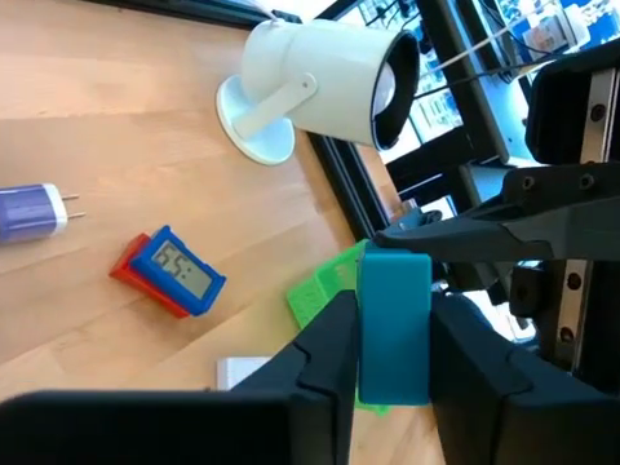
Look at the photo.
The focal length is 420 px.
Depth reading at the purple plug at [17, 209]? 249 millimeters
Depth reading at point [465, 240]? 117 millimeters
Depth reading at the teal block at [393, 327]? 91 millimeters
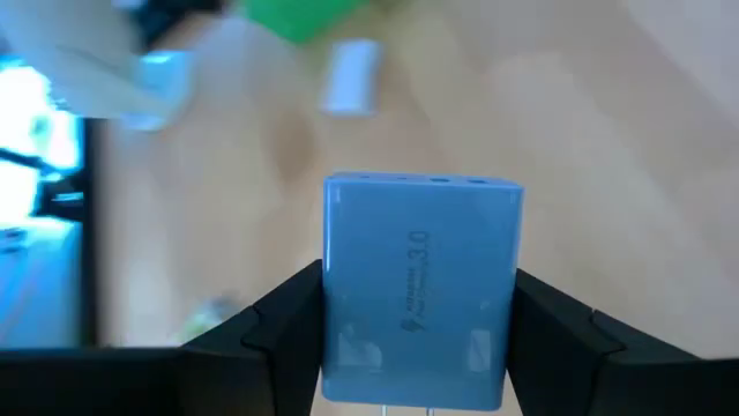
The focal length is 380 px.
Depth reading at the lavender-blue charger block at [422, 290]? 84 millimeters
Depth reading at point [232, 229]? 336 millimeters
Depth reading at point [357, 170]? 296 millimeters
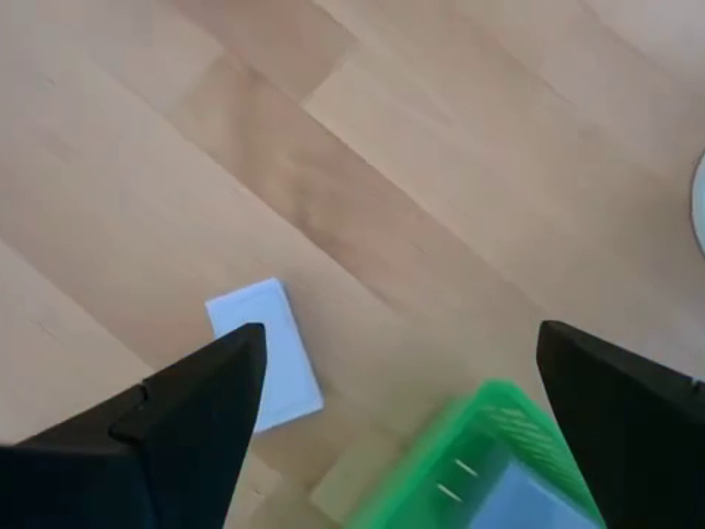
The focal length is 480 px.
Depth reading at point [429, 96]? 241 millimeters
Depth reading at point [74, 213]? 229 millimeters
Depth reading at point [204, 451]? 76 millimeters
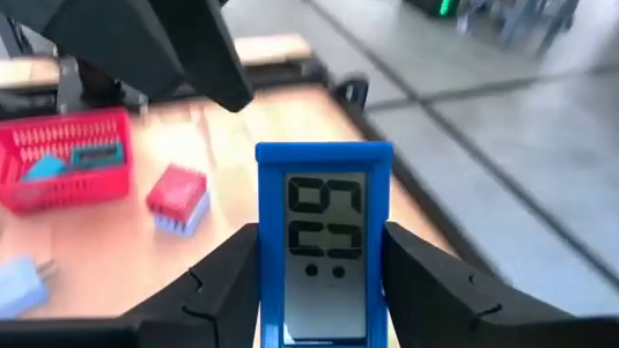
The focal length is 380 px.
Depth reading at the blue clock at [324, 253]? 101 millimeters
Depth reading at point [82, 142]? 477 millimeters
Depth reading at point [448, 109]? 2315 millimeters
